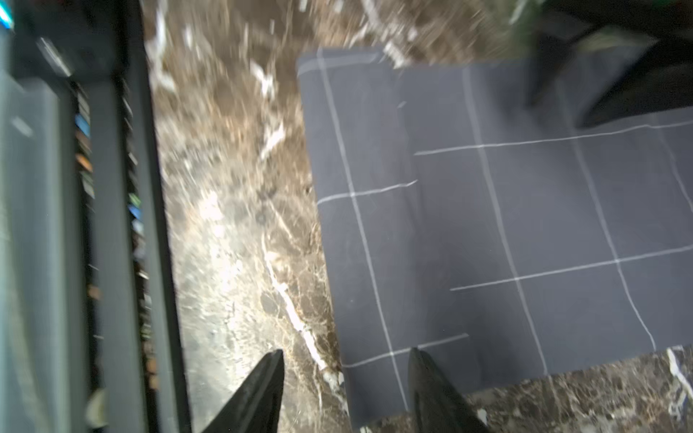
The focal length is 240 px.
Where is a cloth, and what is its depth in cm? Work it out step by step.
Pixel: (544, 210)
Opposite edges: (489, 63), (539, 377)
Apparent span = sqrt((539 - 489)**2 + (377 - 63)**2) = 318 px
Real span ~ 23.1 cm
Distance = focal length * real span / apparent span = 240 * 23.1 / 318 = 17.4 cm
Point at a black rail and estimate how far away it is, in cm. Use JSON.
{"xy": [123, 224], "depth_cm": 15.6}
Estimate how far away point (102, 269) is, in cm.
15.0
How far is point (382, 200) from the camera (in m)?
0.18
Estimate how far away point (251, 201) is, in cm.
17.4
